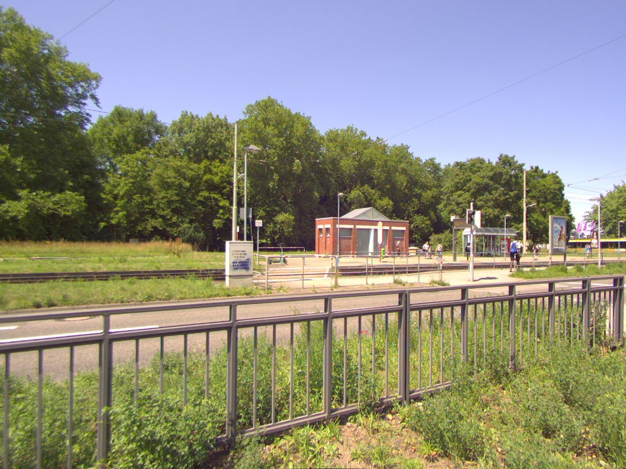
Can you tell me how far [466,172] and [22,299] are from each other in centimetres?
6410

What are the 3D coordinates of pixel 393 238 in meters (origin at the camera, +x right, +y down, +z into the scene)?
(7.51, 0.36, 35.84)

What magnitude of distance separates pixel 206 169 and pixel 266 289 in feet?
148

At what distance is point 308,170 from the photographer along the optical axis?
58405mm

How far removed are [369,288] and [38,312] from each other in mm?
8996

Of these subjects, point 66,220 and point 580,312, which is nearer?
point 580,312

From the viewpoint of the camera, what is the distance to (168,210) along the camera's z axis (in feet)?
156

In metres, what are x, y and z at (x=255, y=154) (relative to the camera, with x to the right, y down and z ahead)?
(-7.80, -10.43, 52.91)

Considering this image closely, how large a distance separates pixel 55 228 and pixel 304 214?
32.1 meters

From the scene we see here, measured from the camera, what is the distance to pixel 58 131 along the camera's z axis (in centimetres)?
4597

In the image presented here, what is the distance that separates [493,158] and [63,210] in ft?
193

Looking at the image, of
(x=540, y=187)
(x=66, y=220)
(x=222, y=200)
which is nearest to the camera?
(x=66, y=220)

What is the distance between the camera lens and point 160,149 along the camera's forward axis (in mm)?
58220

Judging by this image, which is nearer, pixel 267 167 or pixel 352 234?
pixel 352 234

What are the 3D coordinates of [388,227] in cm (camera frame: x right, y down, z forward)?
(699, -65, 3541)

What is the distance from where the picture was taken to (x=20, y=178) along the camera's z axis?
38324 millimetres

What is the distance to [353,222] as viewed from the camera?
110 ft

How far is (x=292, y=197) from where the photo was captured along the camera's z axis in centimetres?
6056

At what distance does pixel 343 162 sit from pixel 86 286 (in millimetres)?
60094

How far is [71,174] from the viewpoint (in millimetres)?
42258

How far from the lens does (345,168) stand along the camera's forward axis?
2654 inches

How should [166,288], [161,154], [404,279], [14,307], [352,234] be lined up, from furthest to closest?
[161,154], [352,234], [404,279], [166,288], [14,307]
